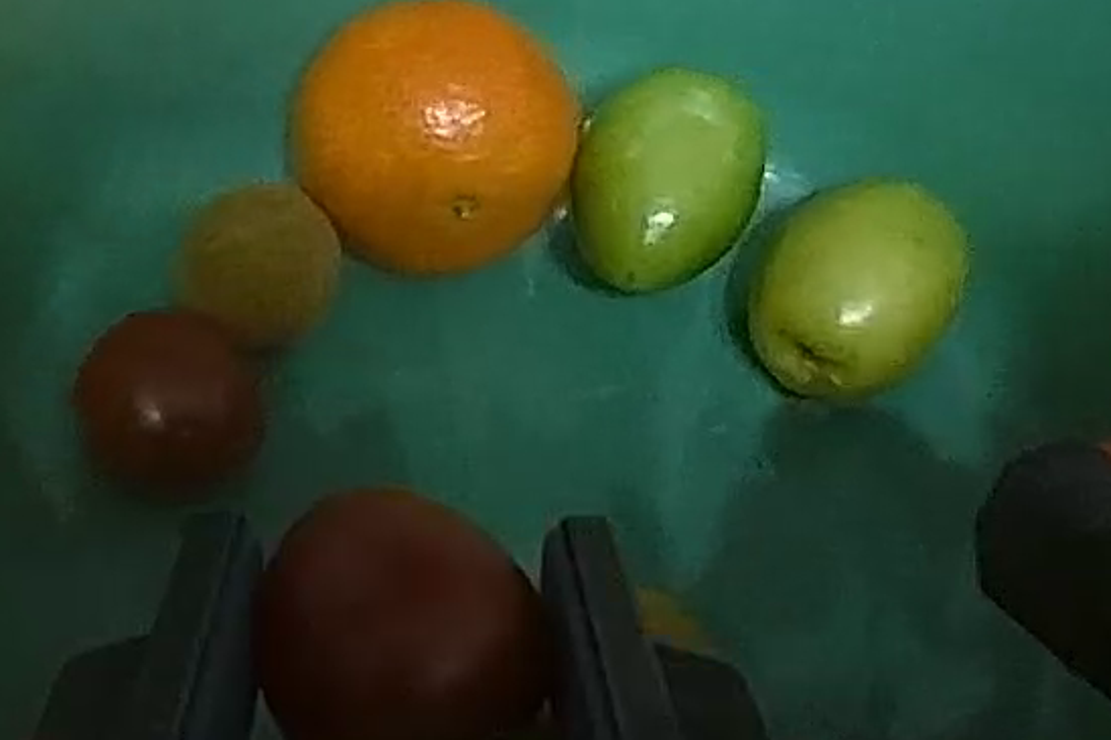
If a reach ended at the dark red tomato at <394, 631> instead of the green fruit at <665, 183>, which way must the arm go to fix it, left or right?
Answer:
right
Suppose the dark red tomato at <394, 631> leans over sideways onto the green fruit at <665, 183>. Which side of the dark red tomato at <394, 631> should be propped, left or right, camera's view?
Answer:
right
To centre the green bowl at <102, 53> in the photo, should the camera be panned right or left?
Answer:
left
